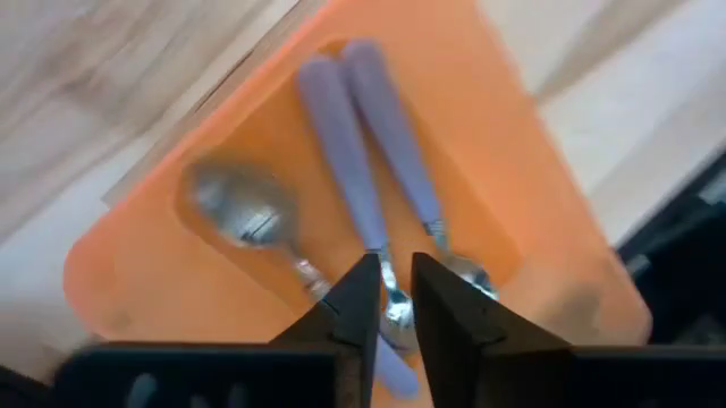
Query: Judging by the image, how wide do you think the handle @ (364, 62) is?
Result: Around 0.016 metres
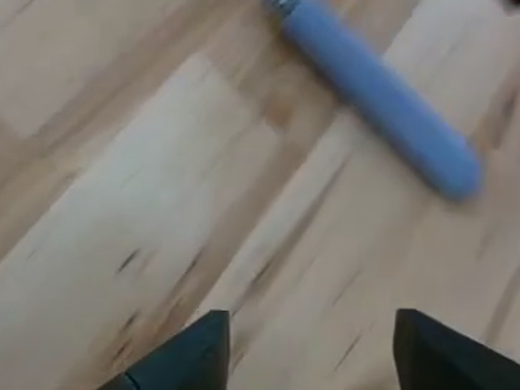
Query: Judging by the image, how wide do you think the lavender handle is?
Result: Around 0.017 metres
